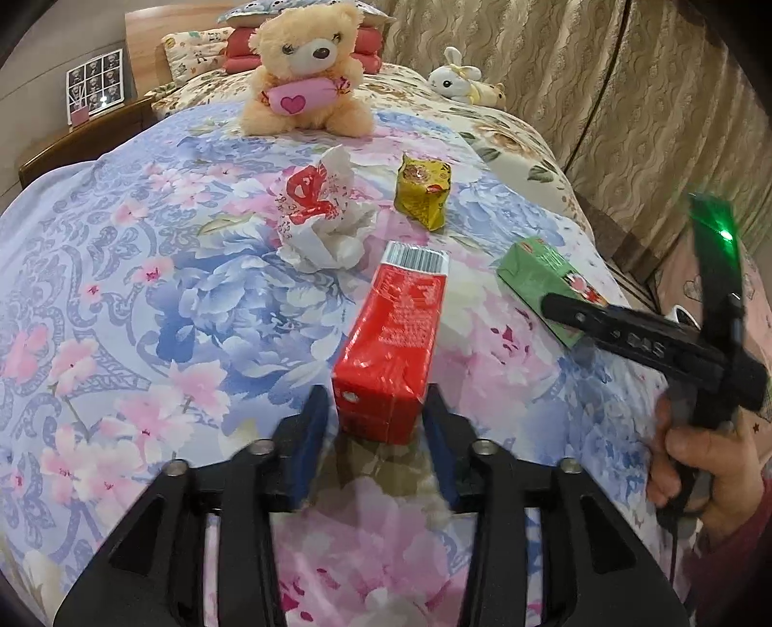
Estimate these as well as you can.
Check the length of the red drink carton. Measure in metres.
0.094 m.

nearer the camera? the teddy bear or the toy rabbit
The teddy bear.

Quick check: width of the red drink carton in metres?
0.031 m.

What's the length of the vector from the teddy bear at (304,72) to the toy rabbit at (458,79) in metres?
0.750 m.

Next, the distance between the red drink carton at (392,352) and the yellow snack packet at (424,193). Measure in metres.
0.167 m.

